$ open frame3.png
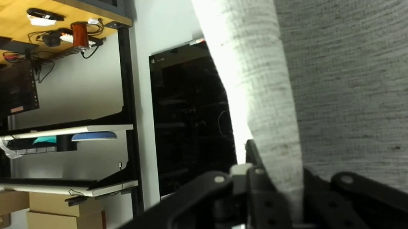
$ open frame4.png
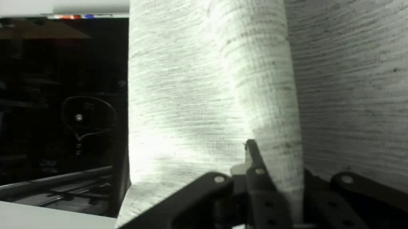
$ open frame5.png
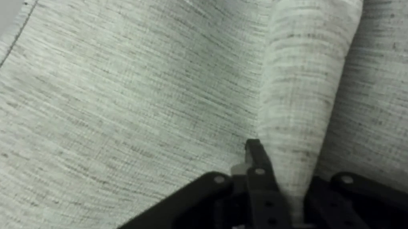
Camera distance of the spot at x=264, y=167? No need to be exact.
13 cm.
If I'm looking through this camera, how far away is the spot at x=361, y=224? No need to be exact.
9 cm.
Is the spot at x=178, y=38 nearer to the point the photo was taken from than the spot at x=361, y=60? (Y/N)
N.
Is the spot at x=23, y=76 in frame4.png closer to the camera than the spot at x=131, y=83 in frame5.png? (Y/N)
N.
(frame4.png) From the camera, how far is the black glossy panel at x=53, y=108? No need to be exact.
142 cm.
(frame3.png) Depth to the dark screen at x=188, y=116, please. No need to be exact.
163 cm.
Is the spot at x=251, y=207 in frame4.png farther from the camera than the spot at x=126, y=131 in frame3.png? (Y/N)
N.
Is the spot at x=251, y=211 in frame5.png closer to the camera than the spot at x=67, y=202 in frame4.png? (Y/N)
Y.
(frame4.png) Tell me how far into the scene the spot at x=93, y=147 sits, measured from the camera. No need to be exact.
135 cm.
